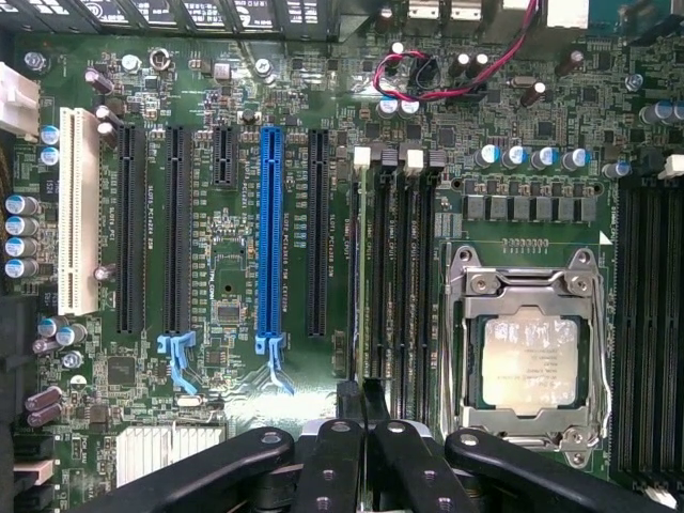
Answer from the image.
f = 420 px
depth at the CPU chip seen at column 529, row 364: 0.187 metres
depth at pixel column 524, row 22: 0.173 metres
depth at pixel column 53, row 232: 0.185 metres
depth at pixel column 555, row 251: 0.193 metres
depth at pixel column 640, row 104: 0.194 metres
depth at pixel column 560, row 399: 0.188 metres
